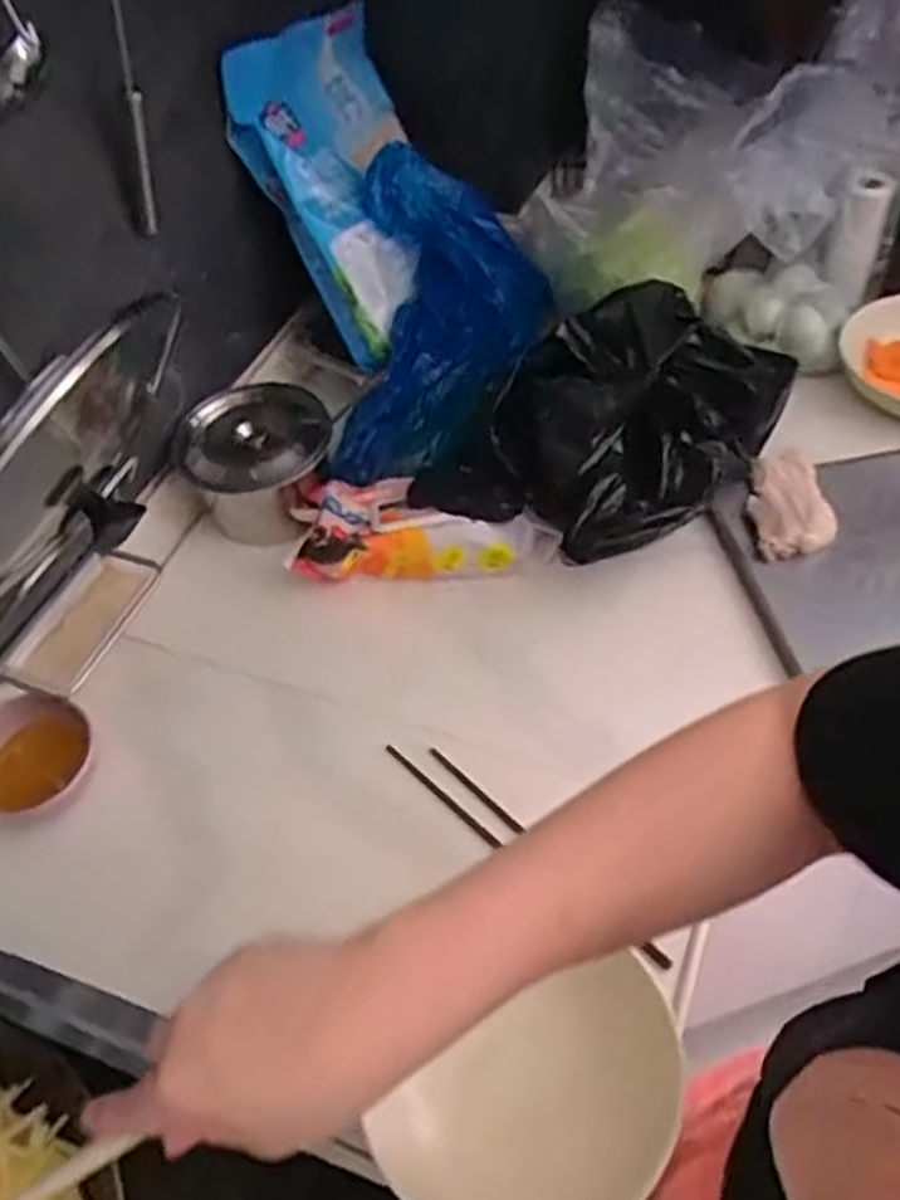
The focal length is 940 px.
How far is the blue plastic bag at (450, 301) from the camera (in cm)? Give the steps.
Edge pixels: (402, 142), (364, 485)
Actual size ≈ 35.1 cm
Apparent size = √((402 − 364)² + (485 − 142)²) = 345 px
Distance = focal length × actual size / apparent size = 940 × 35.1 / 345 = 95.6 cm
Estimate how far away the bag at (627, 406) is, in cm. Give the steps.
Edge pixels: (559, 548), (795, 361)
Actual size ≈ 27.2 cm
Apparent size = √((795 − 559)² + (548 − 361)²) = 301 px
Distance = focal length × actual size / apparent size = 940 × 27.2 / 301 = 84.9 cm
